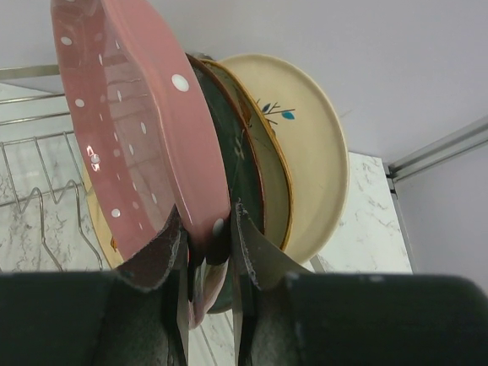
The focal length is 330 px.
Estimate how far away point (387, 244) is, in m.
0.51
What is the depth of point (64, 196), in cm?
34.7
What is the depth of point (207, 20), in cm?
30.7
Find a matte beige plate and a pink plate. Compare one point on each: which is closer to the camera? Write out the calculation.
Matte beige plate: at (295, 106), depth ≈ 27.3 cm
Pink plate: at (145, 133), depth ≈ 20.2 cm
Depths: 20.2 < 27.3
Closer to the camera: pink plate
